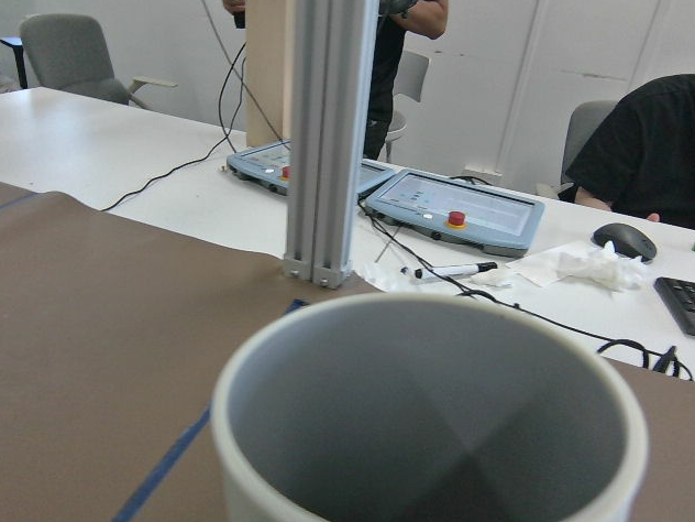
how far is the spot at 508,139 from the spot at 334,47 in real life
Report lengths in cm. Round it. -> 202 centimetres
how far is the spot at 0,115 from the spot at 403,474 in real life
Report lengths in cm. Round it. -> 145 centimetres
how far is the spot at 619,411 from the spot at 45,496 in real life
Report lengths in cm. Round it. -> 33 centimetres
